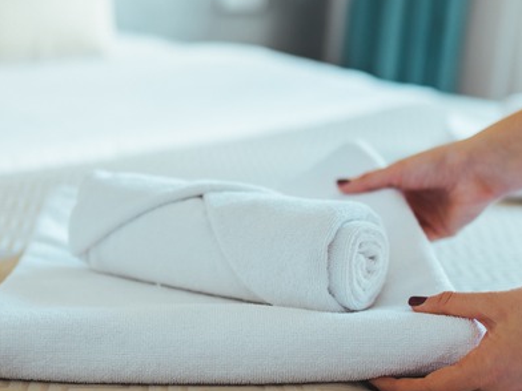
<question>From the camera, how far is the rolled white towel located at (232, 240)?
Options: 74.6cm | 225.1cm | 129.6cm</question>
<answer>74.6cm</answer>
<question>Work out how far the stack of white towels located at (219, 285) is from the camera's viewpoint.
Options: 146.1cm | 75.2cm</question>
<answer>75.2cm</answer>
